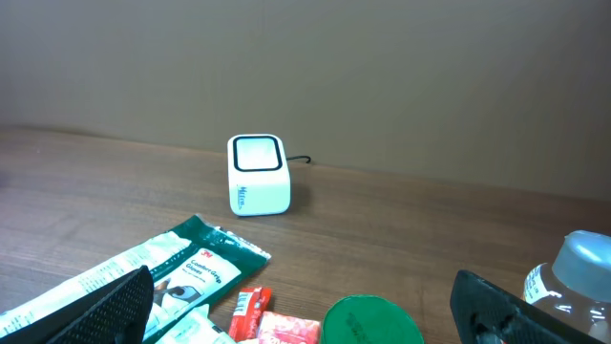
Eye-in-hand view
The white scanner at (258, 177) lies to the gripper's left.
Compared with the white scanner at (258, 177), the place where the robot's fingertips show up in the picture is lower.
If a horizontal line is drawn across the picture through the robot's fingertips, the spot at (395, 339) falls below it.
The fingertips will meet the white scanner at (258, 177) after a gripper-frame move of 2.6 inches to the left, 4.8 inches down and 13.0 inches forward.
